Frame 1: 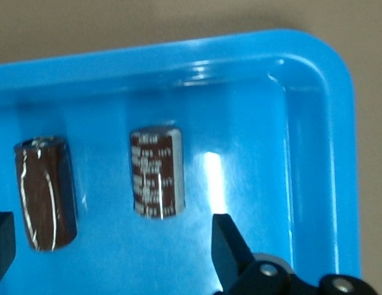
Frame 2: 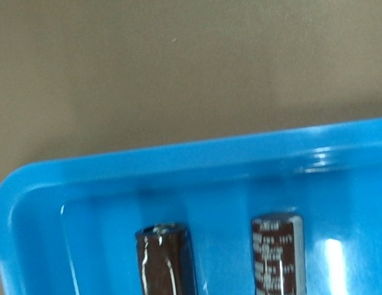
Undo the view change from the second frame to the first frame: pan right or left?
Left
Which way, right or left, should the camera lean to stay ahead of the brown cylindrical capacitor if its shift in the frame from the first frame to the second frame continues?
Right
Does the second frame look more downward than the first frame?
No
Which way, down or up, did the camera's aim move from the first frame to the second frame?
Up
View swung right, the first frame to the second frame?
No
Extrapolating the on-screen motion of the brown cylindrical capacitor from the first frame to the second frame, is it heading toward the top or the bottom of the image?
The bottom
